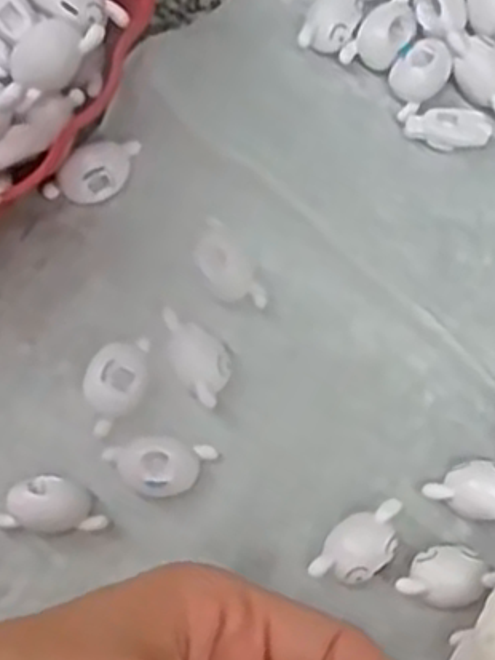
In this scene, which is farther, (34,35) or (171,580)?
(34,35)

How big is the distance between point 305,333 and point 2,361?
0.324 feet

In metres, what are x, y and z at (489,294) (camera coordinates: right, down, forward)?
(0.081, -0.012, 0.328)

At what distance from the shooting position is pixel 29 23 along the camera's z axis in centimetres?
30.7

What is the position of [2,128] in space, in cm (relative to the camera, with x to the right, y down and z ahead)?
(-7.3, -6.0, 31.2)

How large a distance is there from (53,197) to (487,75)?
153 millimetres

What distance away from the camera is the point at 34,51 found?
0.31 meters

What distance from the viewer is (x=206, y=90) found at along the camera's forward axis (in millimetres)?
333

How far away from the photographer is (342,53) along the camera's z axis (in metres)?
0.35

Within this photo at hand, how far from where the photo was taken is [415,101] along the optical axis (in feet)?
1.14

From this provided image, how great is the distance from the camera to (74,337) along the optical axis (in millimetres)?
327

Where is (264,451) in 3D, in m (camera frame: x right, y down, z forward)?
(0.005, 0.038, 0.309)

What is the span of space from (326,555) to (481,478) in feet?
0.17

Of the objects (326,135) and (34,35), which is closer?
(34,35)

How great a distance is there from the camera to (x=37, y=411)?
319 millimetres

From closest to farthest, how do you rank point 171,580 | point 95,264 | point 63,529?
point 171,580 → point 63,529 → point 95,264

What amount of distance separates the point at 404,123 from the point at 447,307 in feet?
0.22

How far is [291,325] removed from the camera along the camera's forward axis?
0.33m

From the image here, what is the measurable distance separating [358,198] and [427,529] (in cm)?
11.2

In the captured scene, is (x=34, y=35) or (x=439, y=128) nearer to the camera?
(x=34, y=35)

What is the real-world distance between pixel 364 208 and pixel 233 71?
0.210ft

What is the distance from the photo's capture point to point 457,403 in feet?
1.04

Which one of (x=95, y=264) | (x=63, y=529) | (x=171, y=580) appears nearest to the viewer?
(x=171, y=580)
